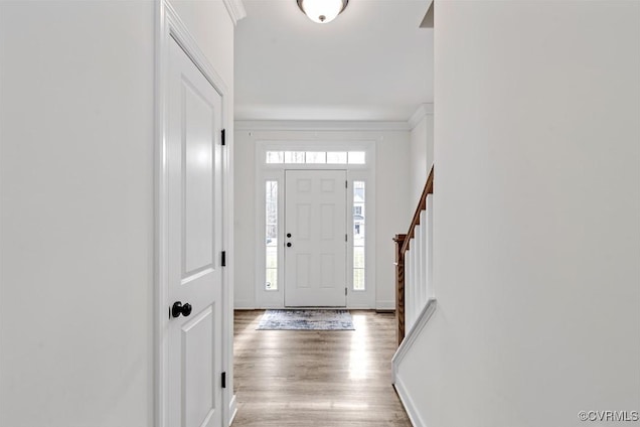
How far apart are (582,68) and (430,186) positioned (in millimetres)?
1258

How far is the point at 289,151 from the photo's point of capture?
201 inches

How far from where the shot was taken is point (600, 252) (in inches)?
29.9

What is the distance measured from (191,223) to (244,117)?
139 inches

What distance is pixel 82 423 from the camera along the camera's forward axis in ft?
2.90

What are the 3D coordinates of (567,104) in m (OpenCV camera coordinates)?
(0.58, -0.25, 0.86)

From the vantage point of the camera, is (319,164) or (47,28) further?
(319,164)

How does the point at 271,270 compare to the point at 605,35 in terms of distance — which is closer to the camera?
the point at 605,35

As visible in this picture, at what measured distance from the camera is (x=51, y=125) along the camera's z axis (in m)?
0.78

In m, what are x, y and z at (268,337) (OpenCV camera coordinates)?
(-0.54, 1.30, 3.85)

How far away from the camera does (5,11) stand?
67 centimetres

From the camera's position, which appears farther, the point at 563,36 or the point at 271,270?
the point at 271,270

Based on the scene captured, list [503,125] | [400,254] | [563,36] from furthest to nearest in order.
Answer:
[400,254], [503,125], [563,36]

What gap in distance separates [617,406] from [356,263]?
4.45 metres

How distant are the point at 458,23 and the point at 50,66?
4.85ft

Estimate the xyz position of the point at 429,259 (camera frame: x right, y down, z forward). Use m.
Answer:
(0.61, 0.26, 2.07)

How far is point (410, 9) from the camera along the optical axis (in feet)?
7.63

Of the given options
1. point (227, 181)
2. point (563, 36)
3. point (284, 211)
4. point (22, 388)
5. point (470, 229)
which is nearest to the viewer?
point (22, 388)

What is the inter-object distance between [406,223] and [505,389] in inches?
158

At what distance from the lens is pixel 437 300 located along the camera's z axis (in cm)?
182

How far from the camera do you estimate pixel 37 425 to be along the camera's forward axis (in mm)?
752

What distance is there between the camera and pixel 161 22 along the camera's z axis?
4.16 feet

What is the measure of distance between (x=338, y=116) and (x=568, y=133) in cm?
408
